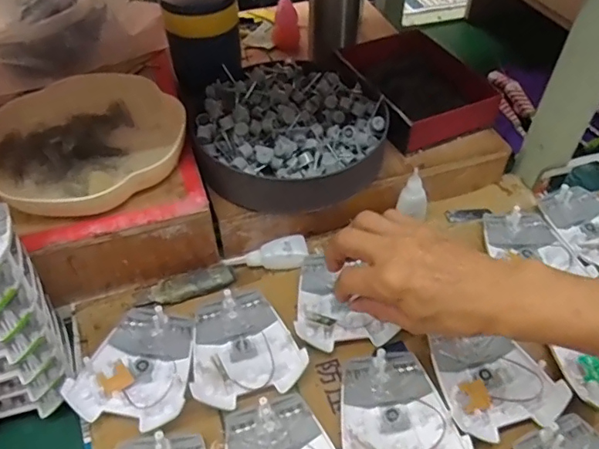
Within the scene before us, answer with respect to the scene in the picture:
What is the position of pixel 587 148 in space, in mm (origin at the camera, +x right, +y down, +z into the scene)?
(389, -103, 693)

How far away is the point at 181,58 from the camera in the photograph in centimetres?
64.6

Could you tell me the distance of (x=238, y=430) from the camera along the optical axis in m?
0.43

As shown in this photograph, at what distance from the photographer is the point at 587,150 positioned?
693 millimetres

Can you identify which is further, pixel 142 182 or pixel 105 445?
pixel 142 182

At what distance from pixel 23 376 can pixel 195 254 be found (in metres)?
0.19

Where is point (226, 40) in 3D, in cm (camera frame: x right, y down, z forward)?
(-9.2, -23.3, 65.0)

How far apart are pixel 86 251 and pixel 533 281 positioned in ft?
1.28

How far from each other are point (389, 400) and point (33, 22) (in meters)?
0.55

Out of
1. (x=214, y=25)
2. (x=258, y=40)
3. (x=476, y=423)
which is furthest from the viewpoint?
(x=258, y=40)

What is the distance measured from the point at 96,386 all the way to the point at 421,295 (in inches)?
11.49

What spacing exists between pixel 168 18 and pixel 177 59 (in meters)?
0.05

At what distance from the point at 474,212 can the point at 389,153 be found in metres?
0.12

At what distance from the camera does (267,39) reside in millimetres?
756

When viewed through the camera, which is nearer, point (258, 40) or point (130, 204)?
point (130, 204)

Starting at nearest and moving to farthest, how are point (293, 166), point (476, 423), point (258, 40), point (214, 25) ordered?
point (476, 423) < point (293, 166) < point (214, 25) < point (258, 40)

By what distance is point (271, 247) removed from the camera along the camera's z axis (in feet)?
1.81

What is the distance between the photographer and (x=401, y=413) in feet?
1.44

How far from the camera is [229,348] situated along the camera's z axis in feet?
1.58

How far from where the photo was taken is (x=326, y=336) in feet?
1.57

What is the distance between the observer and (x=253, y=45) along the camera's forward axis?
758 millimetres

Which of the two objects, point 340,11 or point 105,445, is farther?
point 340,11

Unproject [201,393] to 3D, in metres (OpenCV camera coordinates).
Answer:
(-0.084, 0.145, 0.441)
